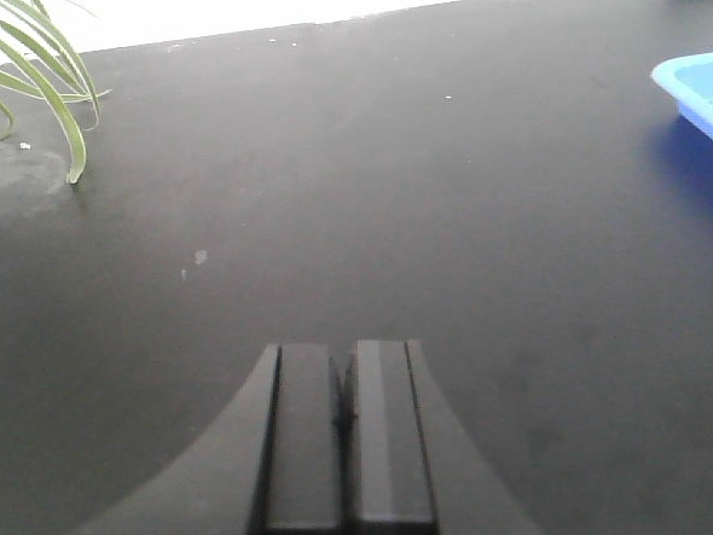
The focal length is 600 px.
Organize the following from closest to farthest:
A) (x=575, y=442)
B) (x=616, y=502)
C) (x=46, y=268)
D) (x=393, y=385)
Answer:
1. (x=393, y=385)
2. (x=616, y=502)
3. (x=575, y=442)
4. (x=46, y=268)

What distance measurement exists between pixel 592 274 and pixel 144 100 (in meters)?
0.484

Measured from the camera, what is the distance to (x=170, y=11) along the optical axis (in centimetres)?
75.1

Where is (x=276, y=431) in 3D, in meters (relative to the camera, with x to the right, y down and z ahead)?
(-0.012, 0.025, 0.092)

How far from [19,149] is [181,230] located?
10.16 inches

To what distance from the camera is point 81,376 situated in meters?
0.307

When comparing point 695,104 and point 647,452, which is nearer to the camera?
point 647,452

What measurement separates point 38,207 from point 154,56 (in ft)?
1.108

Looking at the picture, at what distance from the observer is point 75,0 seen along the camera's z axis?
2.420 feet

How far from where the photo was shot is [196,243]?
393 mm

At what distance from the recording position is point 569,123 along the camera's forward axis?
46.2 cm

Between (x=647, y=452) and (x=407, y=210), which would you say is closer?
(x=647, y=452)

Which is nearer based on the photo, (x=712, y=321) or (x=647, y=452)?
(x=647, y=452)

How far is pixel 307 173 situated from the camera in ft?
1.479

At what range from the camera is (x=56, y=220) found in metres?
0.441

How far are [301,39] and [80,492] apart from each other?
1.918 ft

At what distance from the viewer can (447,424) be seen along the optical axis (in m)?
0.091

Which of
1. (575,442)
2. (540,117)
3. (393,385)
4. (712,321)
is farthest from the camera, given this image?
(540,117)

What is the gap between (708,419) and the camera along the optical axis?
24.9cm

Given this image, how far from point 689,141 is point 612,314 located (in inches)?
7.65

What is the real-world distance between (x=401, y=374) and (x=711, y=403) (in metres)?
0.209

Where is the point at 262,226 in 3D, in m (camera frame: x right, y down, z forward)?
(-0.063, -0.028, 0.400)

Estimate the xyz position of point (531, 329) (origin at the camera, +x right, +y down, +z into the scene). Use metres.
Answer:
(0.086, 0.030, 0.299)
